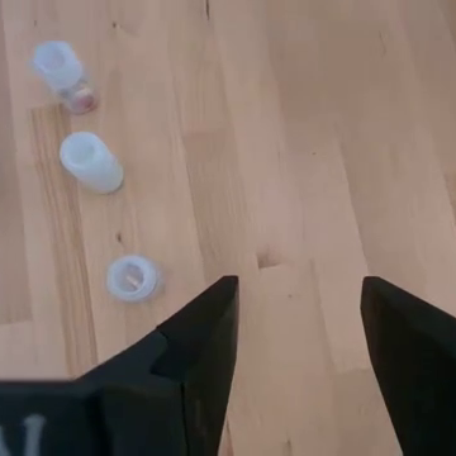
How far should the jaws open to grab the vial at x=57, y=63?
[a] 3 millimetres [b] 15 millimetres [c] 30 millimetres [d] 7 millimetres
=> c
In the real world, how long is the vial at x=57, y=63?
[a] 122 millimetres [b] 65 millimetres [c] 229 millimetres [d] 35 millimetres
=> b
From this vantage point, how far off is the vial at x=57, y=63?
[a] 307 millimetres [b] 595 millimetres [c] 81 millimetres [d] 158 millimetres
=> a
